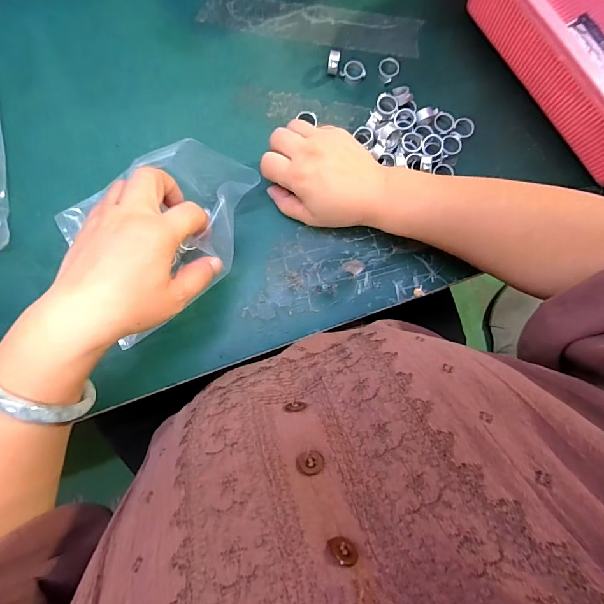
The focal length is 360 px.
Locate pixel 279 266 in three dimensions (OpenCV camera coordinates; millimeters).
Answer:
(-22, -35, 356)

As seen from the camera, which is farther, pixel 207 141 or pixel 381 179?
pixel 207 141

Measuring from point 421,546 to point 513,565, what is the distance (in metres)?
0.034

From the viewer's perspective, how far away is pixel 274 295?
35.2cm

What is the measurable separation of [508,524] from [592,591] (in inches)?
1.17

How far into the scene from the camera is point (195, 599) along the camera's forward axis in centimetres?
15.2

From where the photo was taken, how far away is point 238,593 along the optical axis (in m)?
0.152

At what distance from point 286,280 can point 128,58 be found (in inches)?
10.92

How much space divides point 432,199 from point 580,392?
169 mm

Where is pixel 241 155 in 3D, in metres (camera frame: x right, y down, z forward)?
(-0.061, -0.148, 0.366)

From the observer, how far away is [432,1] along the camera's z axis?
1.263 feet

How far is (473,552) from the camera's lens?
0.146 metres

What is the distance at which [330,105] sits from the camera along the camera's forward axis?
1.235 ft

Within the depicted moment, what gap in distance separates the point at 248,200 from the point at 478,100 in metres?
0.257

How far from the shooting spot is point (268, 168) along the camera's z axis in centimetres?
31.8

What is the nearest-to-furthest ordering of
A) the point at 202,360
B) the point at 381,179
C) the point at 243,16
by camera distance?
the point at 381,179
the point at 202,360
the point at 243,16

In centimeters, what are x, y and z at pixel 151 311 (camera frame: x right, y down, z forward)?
(-9.8, 0.6, 23.8)

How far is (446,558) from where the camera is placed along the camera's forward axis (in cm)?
14.7

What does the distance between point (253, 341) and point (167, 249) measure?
0.452 feet

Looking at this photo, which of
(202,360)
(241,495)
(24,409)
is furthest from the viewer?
(202,360)

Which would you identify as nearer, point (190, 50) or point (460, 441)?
point (460, 441)

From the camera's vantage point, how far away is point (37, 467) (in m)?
0.229

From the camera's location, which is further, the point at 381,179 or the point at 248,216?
the point at 248,216
